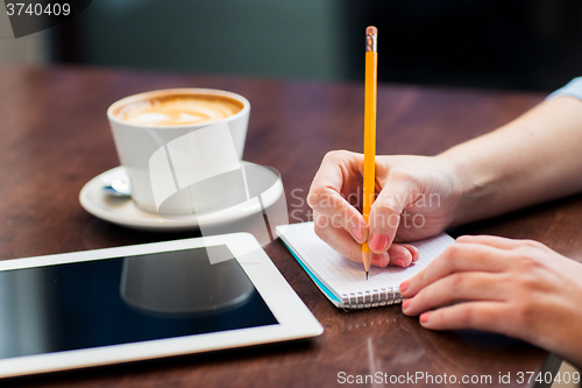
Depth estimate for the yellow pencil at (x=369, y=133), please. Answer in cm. Somewhere near 56.5cm.
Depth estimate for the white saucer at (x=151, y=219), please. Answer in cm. Somewhere near 63.9cm.
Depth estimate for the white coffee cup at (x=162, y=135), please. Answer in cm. Somewhere near 65.1cm.
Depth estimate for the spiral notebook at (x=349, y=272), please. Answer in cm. Somewhere near 58.1cm.
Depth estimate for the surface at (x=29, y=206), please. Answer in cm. Somewhere near 71.0cm.
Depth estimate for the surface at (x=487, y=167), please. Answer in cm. Somewhere near 68.2cm.
